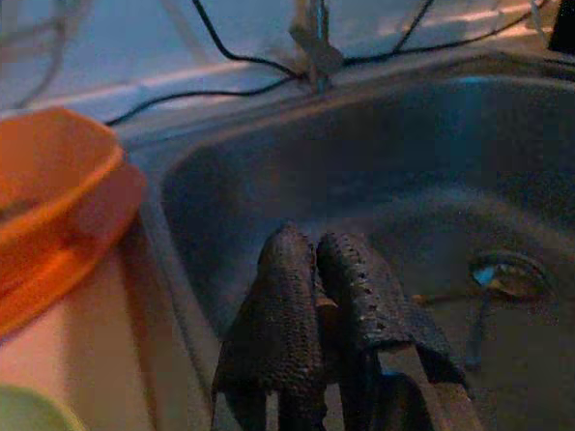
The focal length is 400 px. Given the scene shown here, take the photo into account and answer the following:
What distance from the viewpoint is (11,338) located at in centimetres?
21.1

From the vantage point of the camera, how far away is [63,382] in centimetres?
18.6

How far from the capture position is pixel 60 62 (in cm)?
38.6

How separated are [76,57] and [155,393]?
35.6cm

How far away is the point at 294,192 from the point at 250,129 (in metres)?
0.095

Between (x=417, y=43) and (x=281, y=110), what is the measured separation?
26.5cm

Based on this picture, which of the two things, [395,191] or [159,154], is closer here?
[159,154]

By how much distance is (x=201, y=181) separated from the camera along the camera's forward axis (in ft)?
1.278

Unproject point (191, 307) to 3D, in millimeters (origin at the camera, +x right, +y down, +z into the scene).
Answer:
(-54, 52, 218)

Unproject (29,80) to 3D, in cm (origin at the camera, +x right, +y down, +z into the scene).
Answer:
(-25.5, -13.3, 38.2)

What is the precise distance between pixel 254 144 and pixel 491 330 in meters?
0.317

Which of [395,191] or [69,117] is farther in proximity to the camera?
[395,191]

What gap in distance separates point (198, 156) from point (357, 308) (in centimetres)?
34.4

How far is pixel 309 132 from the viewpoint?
449 mm

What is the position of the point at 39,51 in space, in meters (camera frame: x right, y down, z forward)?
(-0.239, -0.158, 0.373)

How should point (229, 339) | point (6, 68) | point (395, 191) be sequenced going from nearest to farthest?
point (229, 339), point (6, 68), point (395, 191)

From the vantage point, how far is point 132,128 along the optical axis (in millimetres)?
427

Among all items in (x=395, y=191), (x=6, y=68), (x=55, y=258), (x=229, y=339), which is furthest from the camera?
(x=395, y=191)

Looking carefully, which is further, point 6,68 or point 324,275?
point 6,68

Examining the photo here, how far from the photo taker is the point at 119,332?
0.207m

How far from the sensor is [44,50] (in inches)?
14.75

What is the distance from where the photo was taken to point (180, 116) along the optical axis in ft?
1.446

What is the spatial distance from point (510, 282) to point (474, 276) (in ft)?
0.126
